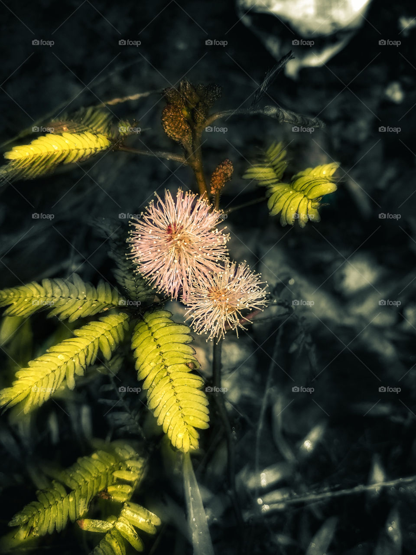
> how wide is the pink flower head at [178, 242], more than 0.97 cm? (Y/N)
Y
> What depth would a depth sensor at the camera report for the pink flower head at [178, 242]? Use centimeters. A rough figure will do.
10
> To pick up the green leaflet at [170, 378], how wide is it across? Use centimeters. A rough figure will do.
1
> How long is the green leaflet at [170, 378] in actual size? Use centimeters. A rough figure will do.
3
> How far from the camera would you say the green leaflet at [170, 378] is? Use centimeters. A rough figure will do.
9
